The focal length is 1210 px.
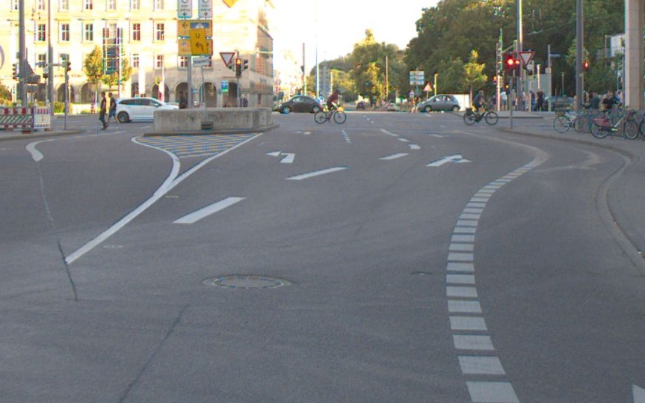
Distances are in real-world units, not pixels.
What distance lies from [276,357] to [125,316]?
1.80 metres

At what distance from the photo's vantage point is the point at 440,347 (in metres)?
7.92

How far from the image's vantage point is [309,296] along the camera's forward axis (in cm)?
981

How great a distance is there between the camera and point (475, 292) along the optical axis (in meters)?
10.2

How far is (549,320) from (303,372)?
2444mm

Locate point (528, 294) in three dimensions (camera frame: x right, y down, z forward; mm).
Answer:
(1708, 728, 10119)

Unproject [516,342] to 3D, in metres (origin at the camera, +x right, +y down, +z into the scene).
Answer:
(1.29, 0.88, 8.10)

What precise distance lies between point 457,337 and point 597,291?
2494 mm

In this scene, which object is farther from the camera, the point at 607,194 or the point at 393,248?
the point at 607,194

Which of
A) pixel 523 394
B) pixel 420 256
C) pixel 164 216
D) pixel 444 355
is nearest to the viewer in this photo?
pixel 523 394

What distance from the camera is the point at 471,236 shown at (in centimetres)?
1374

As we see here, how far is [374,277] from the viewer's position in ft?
35.7

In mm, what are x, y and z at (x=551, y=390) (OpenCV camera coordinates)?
(1257, 985, 6738)

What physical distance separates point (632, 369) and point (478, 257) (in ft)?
15.9

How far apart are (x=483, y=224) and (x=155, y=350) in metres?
7.72

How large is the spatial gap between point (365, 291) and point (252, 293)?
3.13ft

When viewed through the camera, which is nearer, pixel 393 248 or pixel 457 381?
pixel 457 381

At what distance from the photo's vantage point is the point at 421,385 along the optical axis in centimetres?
682

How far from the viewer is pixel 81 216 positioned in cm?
1551

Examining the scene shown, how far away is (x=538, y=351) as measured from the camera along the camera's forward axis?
7.78 meters

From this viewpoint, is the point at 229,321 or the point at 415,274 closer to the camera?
the point at 229,321

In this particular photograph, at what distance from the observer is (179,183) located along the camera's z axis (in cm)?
1940

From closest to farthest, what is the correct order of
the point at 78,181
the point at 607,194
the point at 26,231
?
the point at 26,231 < the point at 607,194 < the point at 78,181
